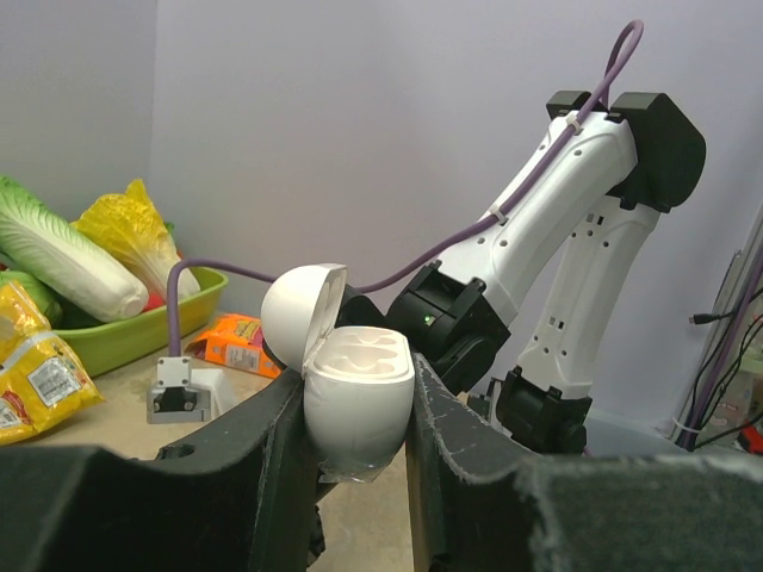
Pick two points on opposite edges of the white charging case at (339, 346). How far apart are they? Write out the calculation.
Actual size ~ 5.1 cm
Edge pixels: (302, 267), (392, 458)
Apparent size = sqrt((392 - 302)**2 + (458 - 267)**2) = 211 px
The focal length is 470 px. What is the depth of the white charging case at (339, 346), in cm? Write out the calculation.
Distance from the camera = focal length * actual size / apparent size = 470 * 5.1 / 211 = 11.4 cm
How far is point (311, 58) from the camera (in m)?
0.759
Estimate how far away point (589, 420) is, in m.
0.733
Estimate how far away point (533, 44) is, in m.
0.666
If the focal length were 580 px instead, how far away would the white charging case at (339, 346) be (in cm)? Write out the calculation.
Distance from the camera = focal length * actual size / apparent size = 580 * 5.1 / 211 = 14.0 cm
